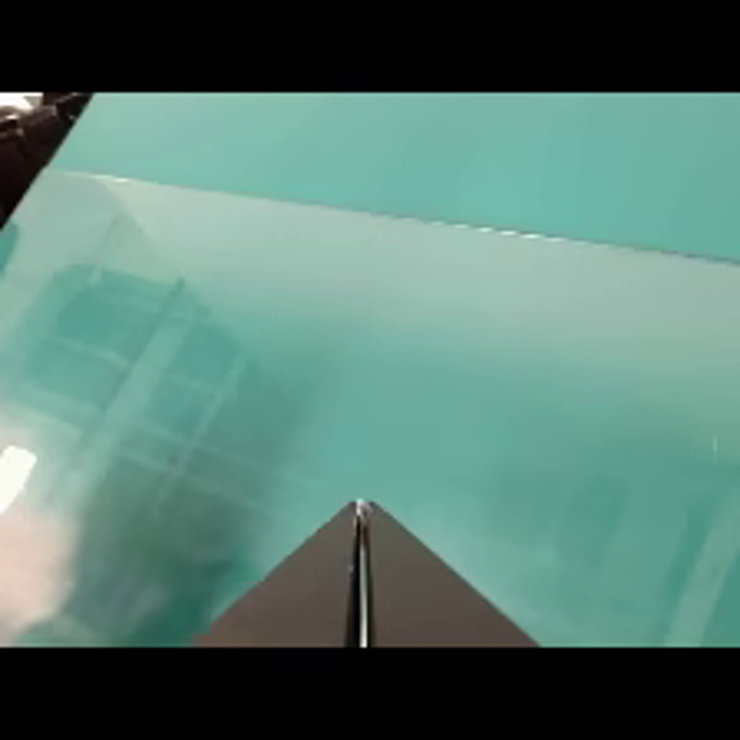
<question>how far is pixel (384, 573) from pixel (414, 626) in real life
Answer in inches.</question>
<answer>0.8 inches</answer>
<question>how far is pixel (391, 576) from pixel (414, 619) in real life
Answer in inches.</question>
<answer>0.7 inches</answer>
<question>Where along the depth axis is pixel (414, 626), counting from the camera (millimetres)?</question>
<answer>108 millimetres</answer>
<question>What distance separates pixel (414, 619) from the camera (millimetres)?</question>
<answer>110 millimetres</answer>
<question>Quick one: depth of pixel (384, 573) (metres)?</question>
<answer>0.130 metres</answer>
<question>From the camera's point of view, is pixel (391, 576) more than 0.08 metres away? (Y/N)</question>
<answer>Y</answer>
